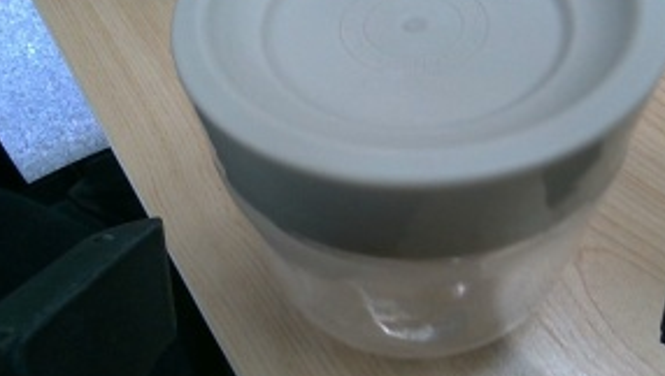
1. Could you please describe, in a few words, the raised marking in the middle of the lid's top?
Faint concentric circles
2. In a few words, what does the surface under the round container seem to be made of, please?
Light wood or wood laminate
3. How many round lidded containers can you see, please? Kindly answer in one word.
One
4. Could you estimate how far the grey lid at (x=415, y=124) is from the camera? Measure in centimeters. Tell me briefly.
Somewhere near 7.5 cm.
